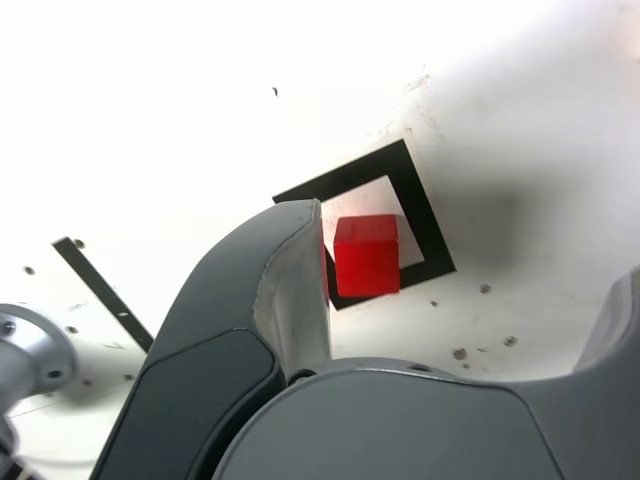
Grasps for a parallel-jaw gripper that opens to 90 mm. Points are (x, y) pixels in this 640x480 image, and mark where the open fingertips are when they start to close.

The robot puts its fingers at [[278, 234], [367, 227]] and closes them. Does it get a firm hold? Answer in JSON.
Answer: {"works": false, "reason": "finger_hits_object"}

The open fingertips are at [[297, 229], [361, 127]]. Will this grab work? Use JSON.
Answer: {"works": false, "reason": "misses"}

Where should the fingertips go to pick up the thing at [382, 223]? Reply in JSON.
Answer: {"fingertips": [[323, 250], [413, 246]]}

